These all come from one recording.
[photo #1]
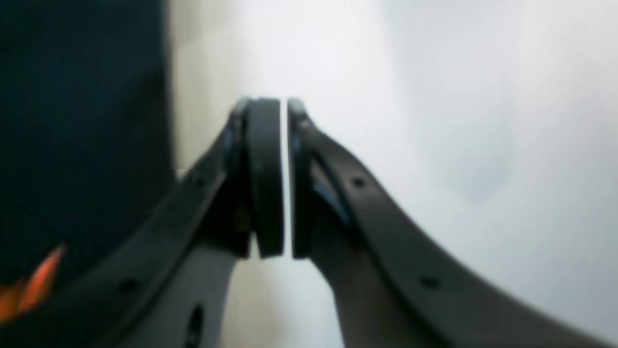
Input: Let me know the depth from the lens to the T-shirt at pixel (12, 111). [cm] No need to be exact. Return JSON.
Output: {"estimate_cm": 20}
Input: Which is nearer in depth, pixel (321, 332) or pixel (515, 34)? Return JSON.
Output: {"estimate": "pixel (321, 332)"}
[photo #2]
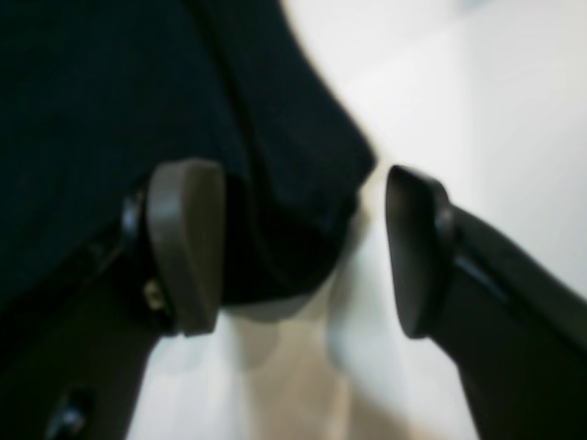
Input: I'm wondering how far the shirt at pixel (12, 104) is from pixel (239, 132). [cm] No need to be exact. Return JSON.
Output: {"estimate_cm": 6}
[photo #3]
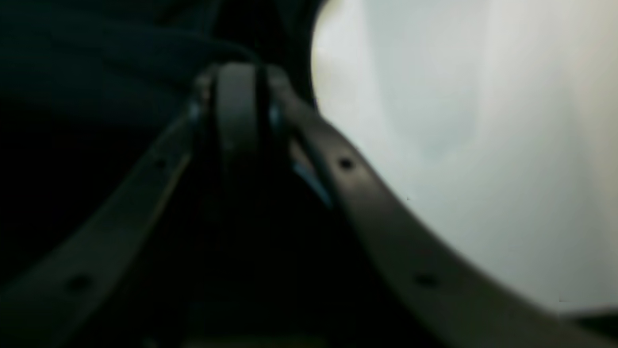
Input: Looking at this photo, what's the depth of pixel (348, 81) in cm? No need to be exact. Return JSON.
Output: {"estimate_cm": 25}
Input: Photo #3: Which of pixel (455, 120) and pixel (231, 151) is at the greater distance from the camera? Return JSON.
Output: {"estimate": "pixel (455, 120)"}
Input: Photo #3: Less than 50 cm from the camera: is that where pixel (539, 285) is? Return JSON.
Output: {"estimate": true}
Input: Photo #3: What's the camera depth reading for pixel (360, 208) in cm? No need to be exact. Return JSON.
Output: {"estimate_cm": 7}
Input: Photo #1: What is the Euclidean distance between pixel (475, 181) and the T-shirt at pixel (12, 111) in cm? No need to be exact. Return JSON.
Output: {"estimate_cm": 27}
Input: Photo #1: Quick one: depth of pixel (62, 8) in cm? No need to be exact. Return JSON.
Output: {"estimate_cm": 21}
